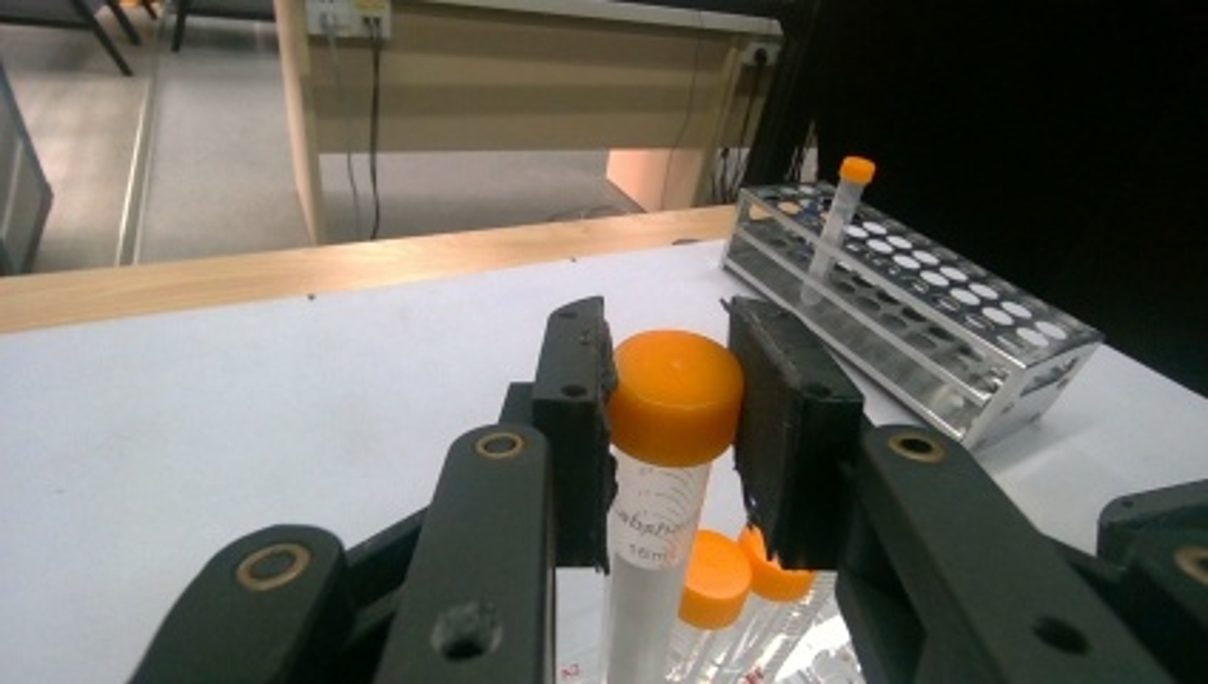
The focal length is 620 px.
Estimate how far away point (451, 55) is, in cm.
146.9
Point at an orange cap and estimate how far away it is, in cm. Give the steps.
Pixel: (676, 397)
Edges: (617, 392), (739, 406)
Span in the image = √((739 - 617)² + (406 - 392)²) = 123 px
Actual span ≈ 1.9 cm
Depth = focal length · actual span / span in the image = 620 · 1.9 / 123 = 9.6 cm
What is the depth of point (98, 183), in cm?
188.4
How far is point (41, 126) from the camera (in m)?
2.143
